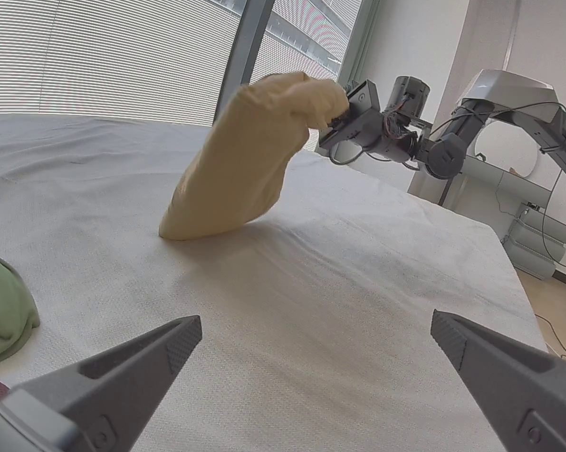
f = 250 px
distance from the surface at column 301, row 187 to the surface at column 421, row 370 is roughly 20.6 inches
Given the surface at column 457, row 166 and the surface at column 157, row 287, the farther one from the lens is the surface at column 457, row 166.
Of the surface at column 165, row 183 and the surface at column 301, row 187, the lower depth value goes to the surface at column 165, row 183.
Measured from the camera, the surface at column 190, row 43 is 41.3 inches away.
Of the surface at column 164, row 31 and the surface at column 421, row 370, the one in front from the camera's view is the surface at column 421, row 370.
